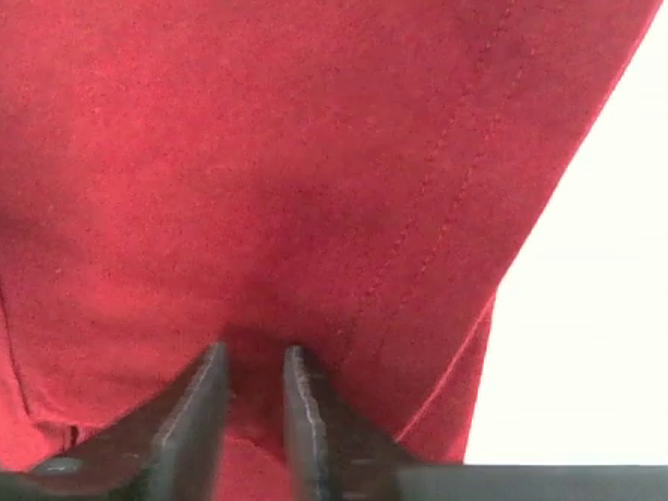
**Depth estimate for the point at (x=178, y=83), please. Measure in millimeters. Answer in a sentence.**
In camera coordinates, the point at (x=178, y=83) has a depth of 131 millimeters.

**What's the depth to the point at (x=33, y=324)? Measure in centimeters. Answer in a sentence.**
The camera is separated from the point at (x=33, y=324) by 16.4 centimeters.

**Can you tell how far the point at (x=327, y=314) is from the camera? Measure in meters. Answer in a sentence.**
The estimated depth of the point at (x=327, y=314) from the camera is 0.131 meters.

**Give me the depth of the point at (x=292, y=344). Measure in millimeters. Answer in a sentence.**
From where the picture was taken, the point at (x=292, y=344) is about 136 millimeters away.

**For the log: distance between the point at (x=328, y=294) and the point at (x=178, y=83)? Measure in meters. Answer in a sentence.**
distance from the point at (x=328, y=294) to the point at (x=178, y=83) is roughly 0.058 meters

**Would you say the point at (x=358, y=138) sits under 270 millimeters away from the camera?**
yes

